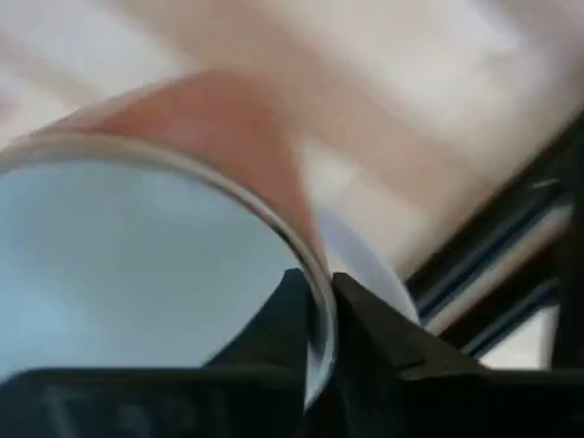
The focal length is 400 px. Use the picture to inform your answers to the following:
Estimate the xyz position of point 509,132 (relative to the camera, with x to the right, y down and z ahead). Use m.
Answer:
(0.113, -0.045, 0.209)

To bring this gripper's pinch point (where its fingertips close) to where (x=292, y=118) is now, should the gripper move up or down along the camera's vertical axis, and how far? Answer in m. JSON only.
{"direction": "up", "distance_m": 0.067}

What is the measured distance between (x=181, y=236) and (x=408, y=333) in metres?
0.07

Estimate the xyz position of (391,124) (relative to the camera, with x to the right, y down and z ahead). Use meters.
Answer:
(0.049, -0.047, 0.198)

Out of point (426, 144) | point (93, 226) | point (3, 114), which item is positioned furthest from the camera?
point (426, 144)

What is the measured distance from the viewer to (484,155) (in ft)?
0.70

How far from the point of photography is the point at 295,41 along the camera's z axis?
172 mm

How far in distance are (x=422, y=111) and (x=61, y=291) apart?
173 mm

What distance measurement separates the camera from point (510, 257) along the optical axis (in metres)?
0.22

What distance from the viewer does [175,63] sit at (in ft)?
0.56

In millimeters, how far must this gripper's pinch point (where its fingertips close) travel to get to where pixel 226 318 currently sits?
32

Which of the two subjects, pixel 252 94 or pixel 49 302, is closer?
pixel 49 302

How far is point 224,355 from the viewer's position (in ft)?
0.20

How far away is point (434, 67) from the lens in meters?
0.19

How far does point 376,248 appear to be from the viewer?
0.24m

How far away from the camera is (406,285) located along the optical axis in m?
0.24

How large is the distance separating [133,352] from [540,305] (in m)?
0.22

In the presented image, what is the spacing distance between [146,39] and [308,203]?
0.11 m

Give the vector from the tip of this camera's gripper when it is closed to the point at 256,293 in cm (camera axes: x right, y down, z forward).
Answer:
(-1.8, 0.3, 1.0)

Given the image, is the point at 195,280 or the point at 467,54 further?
the point at 467,54

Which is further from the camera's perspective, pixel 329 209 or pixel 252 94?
pixel 329 209

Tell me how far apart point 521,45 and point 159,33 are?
0.16 meters

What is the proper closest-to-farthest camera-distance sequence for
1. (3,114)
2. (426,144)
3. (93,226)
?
(93,226), (3,114), (426,144)

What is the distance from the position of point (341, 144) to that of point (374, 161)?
21 millimetres

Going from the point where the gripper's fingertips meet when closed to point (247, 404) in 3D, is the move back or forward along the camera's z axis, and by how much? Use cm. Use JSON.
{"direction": "back", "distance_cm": 7.4}

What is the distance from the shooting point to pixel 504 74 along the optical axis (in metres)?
0.19

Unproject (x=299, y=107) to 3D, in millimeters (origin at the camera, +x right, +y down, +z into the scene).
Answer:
(4, -53, 187)
